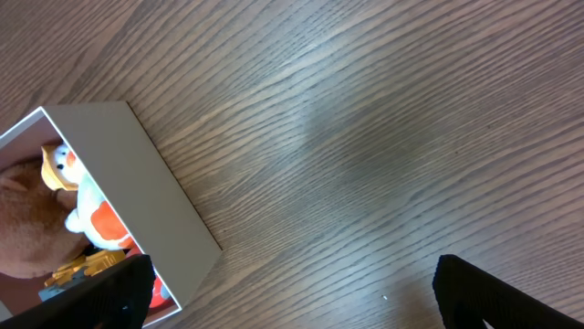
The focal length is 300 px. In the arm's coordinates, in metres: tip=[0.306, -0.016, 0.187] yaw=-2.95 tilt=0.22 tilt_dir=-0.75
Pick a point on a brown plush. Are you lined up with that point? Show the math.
Brown plush: at (39, 245)
Going straight down, the gripper lands at: (317, 149)
Error right in the picture ~ -0.259 m
Error up in the picture ~ -0.090 m
Picture right, in the arm's axes = (cos(yaw), sin(yaw)) = (cos(-2.95), sin(-2.95)) = (-0.982, -0.190)
Picture up, in the arm's axes = (-sin(yaw), cos(yaw)) = (0.190, -0.982)
Move = error right * picture right + error up * picture up = -0.259 * (-0.982, -0.190) + (-0.090) * (0.190, -0.982) = (0.237, 0.138) m
New position = tip + move = (0.306, -0.016) + (0.237, 0.138) = (0.543, 0.122) m
Distance to move = sqrt(0.237**2 + 0.138**2) = 0.274 m
Lined up (within 0.02 m)? 0.274 >= 0.02, so no
